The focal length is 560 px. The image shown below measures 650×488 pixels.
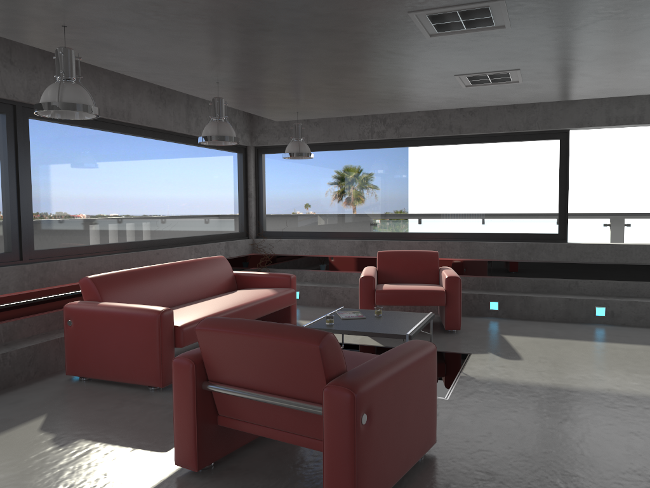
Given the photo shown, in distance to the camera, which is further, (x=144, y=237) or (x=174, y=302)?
(x=144, y=237)

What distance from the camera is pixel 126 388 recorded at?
4.63 meters

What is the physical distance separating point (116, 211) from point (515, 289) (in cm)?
524

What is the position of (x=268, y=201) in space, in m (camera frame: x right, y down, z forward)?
(-0.92, -0.69, 9.20)

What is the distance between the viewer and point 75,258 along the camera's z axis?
229 inches

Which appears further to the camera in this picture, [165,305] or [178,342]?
[165,305]

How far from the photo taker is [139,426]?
12.5 ft

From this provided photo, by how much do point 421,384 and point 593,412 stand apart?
1.68 m

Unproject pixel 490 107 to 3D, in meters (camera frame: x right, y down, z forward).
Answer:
(2.26, -1.85, 7.65)

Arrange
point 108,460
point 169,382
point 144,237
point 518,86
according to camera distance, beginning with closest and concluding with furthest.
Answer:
point 108,460 < point 169,382 < point 518,86 < point 144,237

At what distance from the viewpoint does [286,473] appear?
313cm

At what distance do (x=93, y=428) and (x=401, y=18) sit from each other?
335cm

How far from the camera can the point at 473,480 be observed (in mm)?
3020

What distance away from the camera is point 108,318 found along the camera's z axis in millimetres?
4637

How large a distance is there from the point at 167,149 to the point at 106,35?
3562mm

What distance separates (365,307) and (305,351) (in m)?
4.01

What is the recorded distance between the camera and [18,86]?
5.07 meters

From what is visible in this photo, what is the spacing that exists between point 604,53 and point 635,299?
3725mm

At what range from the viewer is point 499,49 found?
4230mm

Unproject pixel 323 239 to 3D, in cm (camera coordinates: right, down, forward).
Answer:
(-2, -6, 873)

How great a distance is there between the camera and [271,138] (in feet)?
29.2

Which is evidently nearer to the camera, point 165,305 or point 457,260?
point 165,305

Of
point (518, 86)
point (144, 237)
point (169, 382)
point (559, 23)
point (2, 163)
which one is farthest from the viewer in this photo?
point (144, 237)
